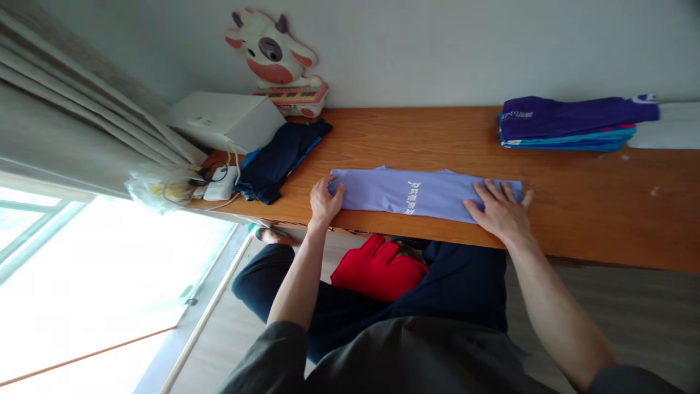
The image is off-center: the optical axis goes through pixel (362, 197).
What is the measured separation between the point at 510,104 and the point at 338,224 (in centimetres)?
63.9

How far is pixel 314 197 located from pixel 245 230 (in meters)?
0.979

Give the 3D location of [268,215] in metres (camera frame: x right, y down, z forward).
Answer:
(-0.276, 0.070, 0.497)

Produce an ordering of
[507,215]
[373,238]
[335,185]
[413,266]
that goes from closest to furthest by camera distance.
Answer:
1. [507,215]
2. [335,185]
3. [413,266]
4. [373,238]

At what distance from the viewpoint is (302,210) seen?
1.557 feet

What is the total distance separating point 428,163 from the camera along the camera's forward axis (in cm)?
47.8

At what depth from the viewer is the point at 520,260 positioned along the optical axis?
315mm

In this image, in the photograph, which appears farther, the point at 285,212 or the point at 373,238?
the point at 373,238

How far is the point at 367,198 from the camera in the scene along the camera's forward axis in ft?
1.421

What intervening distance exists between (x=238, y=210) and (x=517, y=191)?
0.745 m

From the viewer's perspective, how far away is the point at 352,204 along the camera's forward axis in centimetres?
43.3

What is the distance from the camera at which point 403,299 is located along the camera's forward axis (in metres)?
0.475

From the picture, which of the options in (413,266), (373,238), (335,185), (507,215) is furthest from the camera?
(373,238)

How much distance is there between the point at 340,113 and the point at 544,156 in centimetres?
66.4

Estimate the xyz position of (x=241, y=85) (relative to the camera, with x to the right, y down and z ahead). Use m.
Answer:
(-0.482, -0.589, 0.670)

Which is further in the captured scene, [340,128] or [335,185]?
[340,128]

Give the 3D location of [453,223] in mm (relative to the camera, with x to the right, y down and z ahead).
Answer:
(210, 78, 394)

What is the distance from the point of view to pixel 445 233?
0.389 m

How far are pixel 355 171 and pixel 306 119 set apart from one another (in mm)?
379

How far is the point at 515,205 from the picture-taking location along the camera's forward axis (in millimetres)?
366

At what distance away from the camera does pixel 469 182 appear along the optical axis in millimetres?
427

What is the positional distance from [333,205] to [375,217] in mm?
112

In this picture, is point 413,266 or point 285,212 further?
point 413,266
